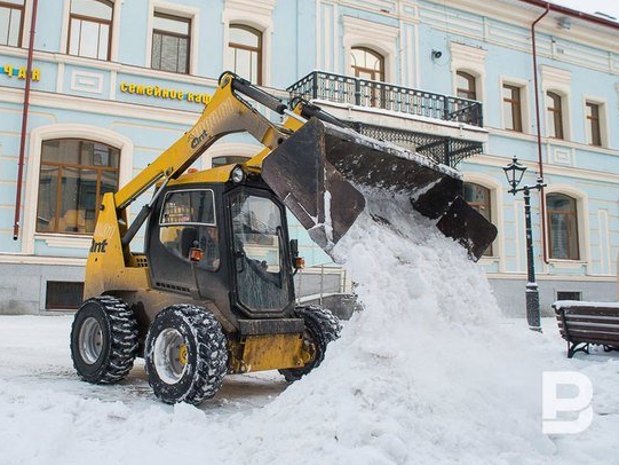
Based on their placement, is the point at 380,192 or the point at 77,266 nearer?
the point at 380,192

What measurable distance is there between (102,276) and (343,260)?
3352 millimetres

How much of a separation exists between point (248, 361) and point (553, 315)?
1537 cm

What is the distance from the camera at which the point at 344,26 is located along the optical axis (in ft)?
52.6

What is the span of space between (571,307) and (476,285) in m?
4.82

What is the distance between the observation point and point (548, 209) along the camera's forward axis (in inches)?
732

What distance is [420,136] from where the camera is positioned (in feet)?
49.9

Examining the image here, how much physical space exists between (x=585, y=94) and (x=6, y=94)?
59.2 feet

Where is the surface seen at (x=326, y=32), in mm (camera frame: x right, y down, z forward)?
(479, -5596, 15747)

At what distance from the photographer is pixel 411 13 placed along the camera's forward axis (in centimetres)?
1710

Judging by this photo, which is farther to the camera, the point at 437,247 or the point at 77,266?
the point at 77,266

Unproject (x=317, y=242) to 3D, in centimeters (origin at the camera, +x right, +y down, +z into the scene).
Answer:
(6, 7, 401)

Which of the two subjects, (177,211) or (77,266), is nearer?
(177,211)

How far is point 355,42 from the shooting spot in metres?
16.2

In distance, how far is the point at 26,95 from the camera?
1203cm

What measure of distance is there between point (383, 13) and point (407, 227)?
13.6 m

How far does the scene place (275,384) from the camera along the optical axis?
6.08 m

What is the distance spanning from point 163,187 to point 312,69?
10556 mm

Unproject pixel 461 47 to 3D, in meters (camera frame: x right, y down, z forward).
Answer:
(4.76, -5.79, 17.67)

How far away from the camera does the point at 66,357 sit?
7.33m

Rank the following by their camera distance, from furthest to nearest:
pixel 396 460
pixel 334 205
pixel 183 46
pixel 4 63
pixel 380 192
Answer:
pixel 183 46 > pixel 4 63 > pixel 380 192 > pixel 334 205 > pixel 396 460

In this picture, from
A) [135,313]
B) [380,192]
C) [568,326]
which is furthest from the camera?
[568,326]

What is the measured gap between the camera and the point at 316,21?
15.7m
